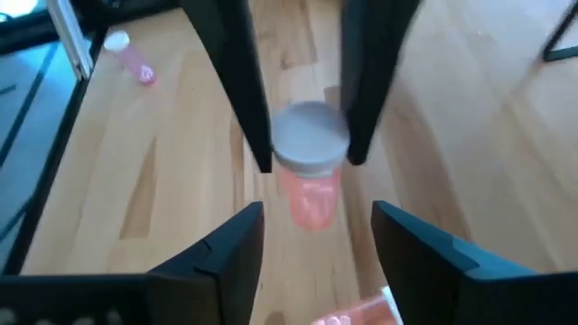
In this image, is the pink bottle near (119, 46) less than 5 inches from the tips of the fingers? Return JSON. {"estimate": false}
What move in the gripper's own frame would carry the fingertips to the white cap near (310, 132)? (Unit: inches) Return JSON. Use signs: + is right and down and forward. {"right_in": -0.2, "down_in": -1.4, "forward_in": -0.6}
